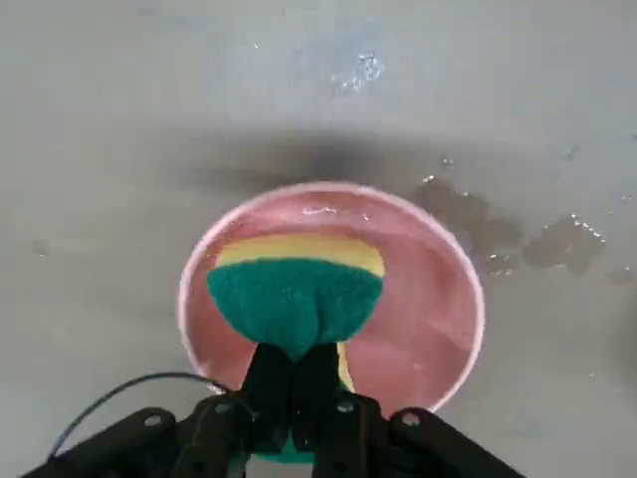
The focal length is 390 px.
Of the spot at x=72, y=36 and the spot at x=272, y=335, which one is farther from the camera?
spot at x=72, y=36

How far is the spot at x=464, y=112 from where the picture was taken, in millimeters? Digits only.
192

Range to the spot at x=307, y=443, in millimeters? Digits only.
112

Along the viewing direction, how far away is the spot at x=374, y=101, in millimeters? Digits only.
192

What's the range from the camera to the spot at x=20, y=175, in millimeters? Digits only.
212

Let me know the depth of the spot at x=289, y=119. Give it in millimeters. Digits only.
197

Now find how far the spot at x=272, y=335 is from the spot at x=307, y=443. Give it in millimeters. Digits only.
38

